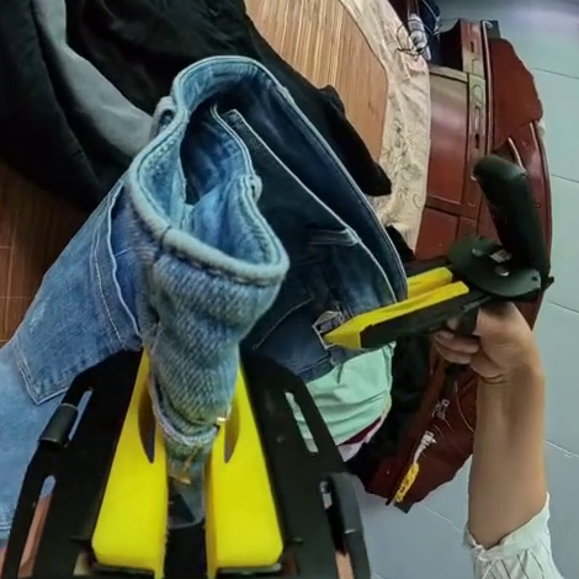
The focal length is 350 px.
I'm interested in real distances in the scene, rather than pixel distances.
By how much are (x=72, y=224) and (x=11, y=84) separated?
0.973 feet

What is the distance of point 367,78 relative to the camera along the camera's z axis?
5.460ft

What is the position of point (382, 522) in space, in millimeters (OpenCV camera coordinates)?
(946, 1938, 2604)

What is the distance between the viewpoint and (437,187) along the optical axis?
7.710ft

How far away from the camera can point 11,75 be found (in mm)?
306

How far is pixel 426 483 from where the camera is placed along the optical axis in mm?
2315

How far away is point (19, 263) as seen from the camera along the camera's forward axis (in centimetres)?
47.7

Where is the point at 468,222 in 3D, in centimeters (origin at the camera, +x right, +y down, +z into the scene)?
(122.0, -46.9, 226.1)

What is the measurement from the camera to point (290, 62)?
3.526 ft

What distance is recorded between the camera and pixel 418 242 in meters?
2.345

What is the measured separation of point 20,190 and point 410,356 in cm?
174.3

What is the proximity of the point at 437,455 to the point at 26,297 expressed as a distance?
2.630 metres

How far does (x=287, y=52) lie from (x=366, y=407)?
136.6 centimetres

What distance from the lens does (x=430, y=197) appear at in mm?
2363

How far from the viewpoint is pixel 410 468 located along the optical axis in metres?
2.248

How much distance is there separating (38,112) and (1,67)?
0.089m

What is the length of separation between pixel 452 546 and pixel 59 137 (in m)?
3.496

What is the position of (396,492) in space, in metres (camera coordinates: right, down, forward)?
(0.865, 1.400, 2.255)
